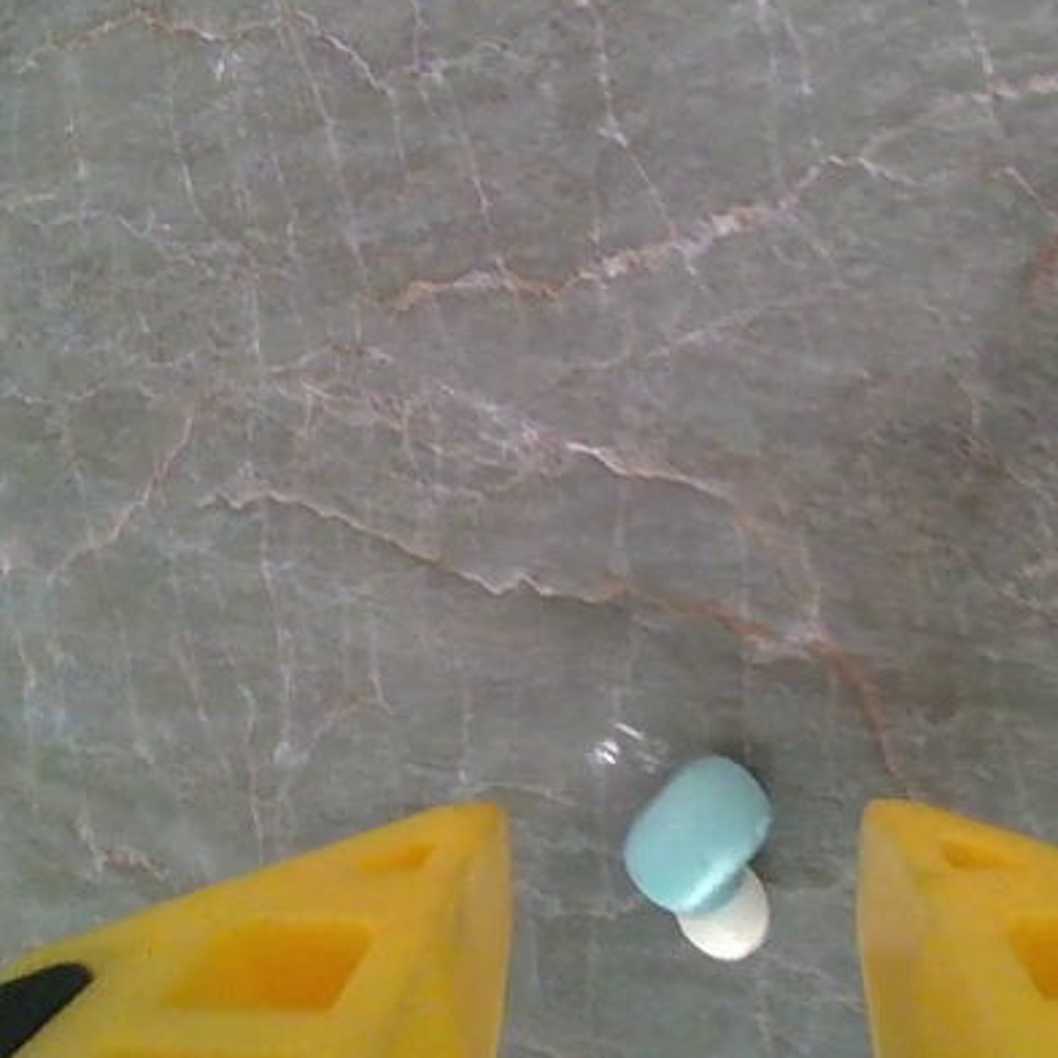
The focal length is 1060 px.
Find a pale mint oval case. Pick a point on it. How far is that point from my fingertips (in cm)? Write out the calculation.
Where the fingertips would meet: at (684, 849), depth ≈ 9.3 cm
Pale mint oval case: at (697, 838), depth ≈ 13.3 cm
Ahead = object depth − fingertip depth = 13.3 − 9.3 = 4.0 cm
Right of the fingertips ≈ 0.2 cm
Down from the fingertips ≈ 1.4 cm
Straight-line distance = √(ahead² + right² + down²) = √(4.0² + 0.2² + 1.4²) = 4.2 cm
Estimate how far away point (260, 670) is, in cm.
17.5
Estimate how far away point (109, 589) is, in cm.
18.6
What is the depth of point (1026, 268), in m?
0.12
